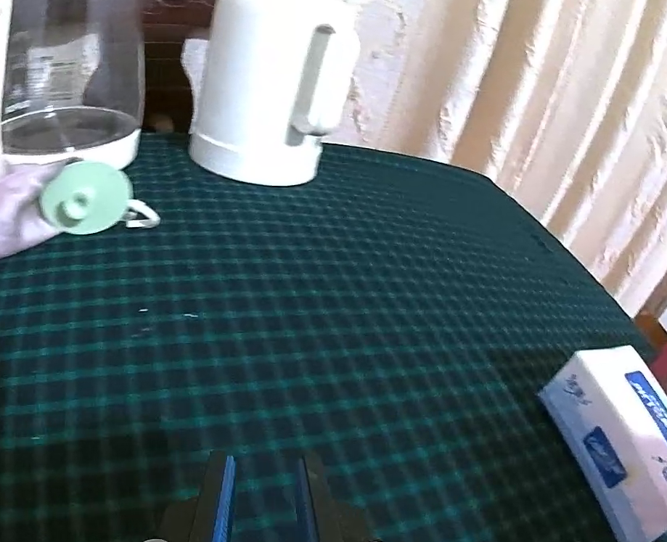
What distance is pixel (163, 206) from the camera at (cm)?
approximately 31.9 centimetres
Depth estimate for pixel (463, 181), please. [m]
approximately 0.594 metres
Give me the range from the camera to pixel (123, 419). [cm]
approximately 16.9 centimetres
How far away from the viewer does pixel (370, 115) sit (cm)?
approximately 73.6 centimetres
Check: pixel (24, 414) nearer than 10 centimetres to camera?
no
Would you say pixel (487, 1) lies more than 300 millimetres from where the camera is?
yes
